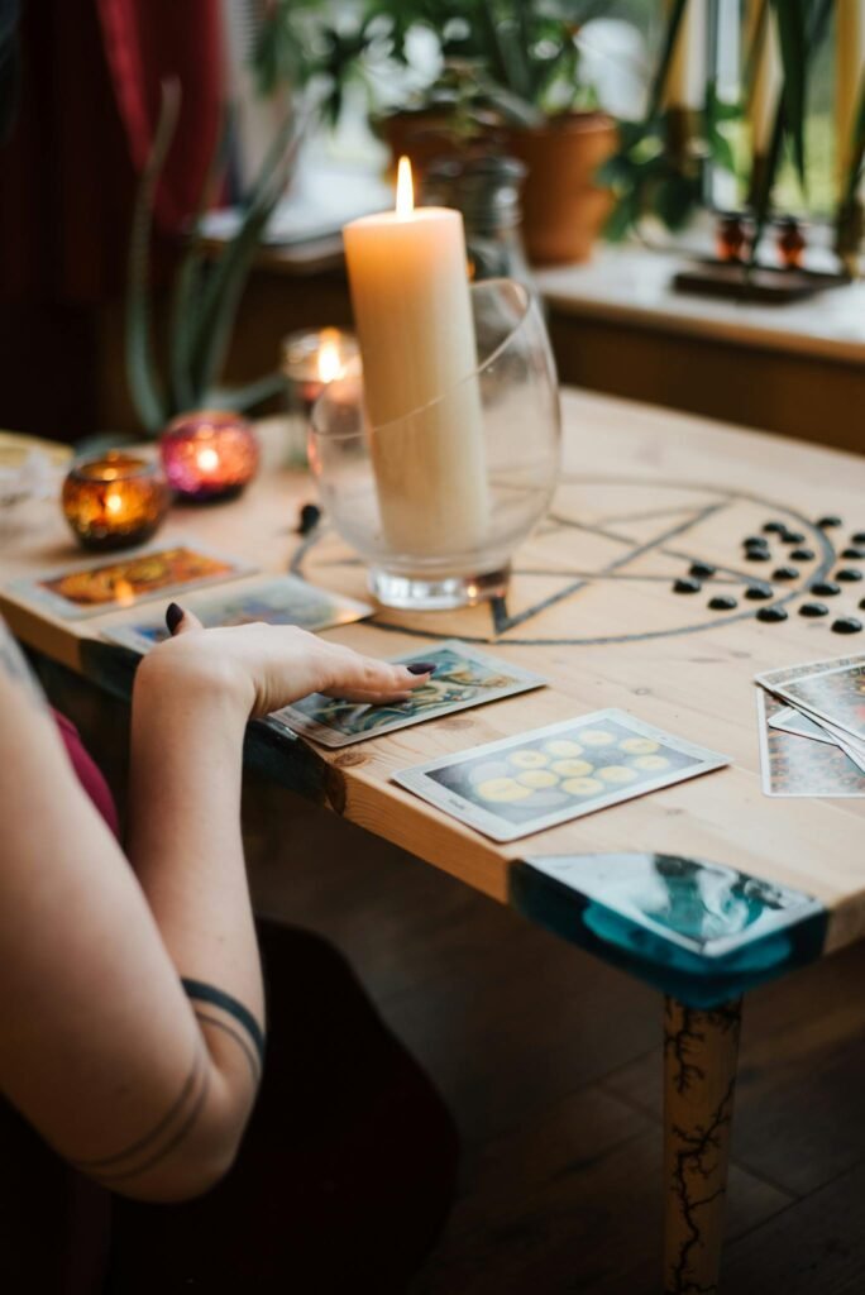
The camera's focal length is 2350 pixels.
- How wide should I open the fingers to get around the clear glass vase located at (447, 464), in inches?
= 5.3
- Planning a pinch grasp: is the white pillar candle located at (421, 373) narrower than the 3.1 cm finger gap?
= nope
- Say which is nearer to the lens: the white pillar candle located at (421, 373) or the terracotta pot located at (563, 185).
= white pillar candle
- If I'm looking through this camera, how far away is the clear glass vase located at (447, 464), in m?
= 1.249
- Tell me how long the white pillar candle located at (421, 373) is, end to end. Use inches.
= 8.2
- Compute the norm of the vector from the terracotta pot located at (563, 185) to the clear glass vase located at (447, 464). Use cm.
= 88.0
